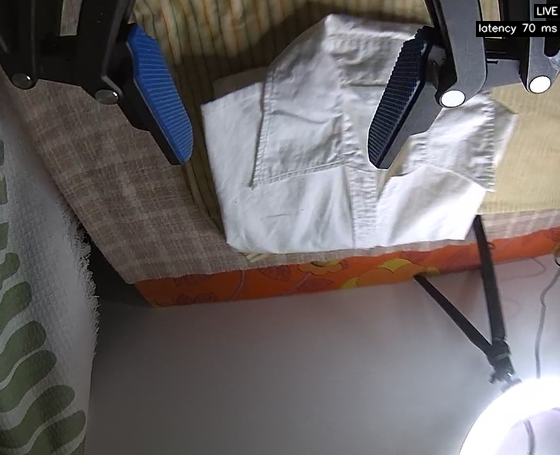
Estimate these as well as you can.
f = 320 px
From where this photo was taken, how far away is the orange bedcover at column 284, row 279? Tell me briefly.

Roughly 43.5 cm.

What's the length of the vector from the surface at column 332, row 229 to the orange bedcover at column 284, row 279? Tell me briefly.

Just about 15.9 cm.

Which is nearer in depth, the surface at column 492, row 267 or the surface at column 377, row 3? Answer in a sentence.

The surface at column 377, row 3 is in front.

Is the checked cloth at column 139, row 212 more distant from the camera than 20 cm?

Yep

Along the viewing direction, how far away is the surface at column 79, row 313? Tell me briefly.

34.1 cm from the camera.

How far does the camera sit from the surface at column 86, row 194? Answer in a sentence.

It's roughly 30.3 cm from the lens.

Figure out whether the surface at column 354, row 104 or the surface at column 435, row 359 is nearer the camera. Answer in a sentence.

The surface at column 354, row 104 is nearer.

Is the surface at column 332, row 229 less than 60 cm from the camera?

Yep

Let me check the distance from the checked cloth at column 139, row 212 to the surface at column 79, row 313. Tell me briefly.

16.3 cm or so.

